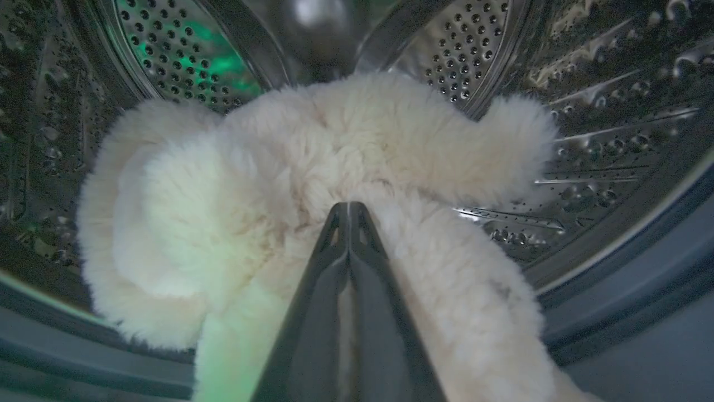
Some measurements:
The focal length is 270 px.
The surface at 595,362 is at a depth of 4 in.
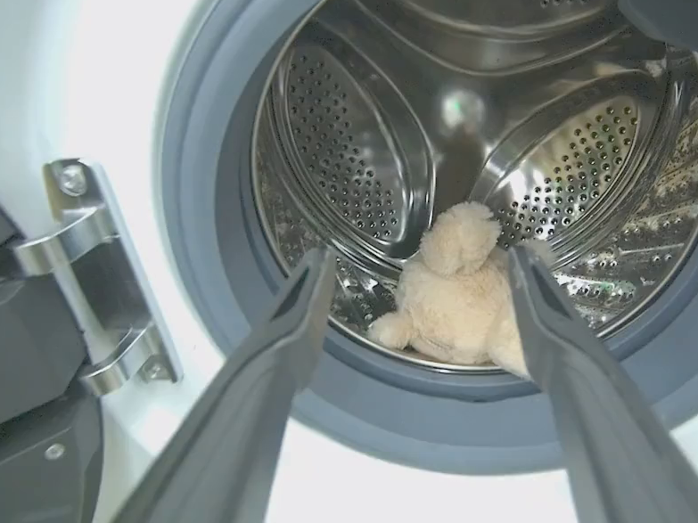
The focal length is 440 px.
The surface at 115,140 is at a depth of 9 in.
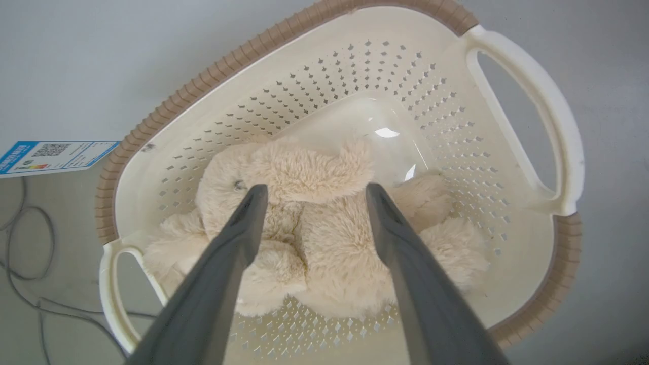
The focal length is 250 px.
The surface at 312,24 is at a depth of 6 in.
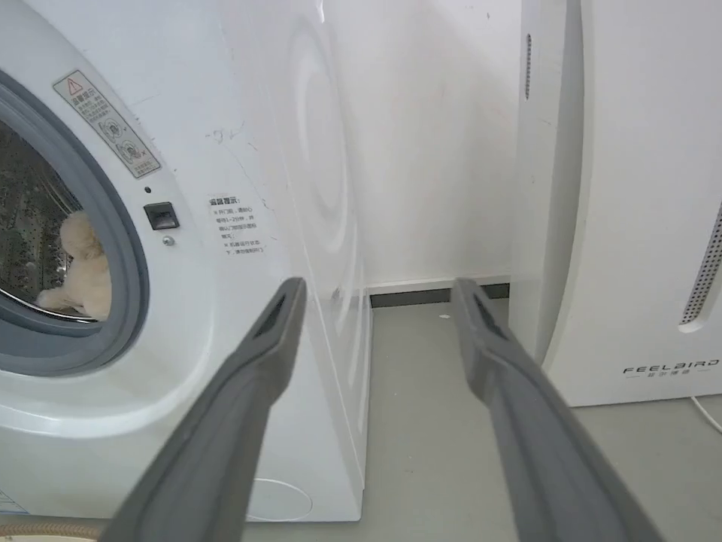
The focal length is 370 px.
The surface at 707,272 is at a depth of 18 in.
